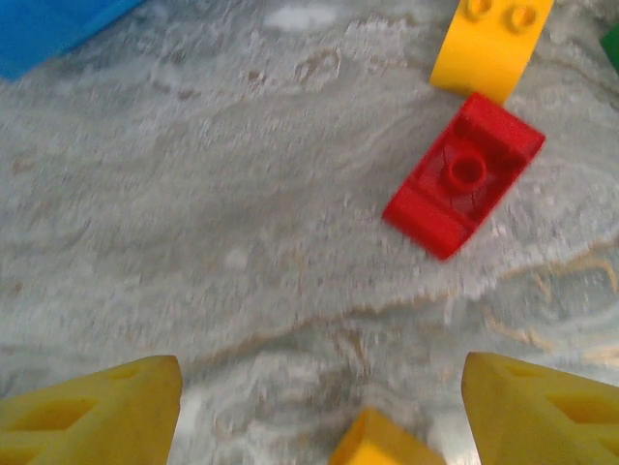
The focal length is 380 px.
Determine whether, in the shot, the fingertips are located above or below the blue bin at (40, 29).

below

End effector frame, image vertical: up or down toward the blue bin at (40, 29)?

up

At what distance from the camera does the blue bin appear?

approx. 15.2 centimeters

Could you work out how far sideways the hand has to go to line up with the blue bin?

left by 11.4 centimeters

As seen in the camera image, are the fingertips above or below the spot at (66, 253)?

below

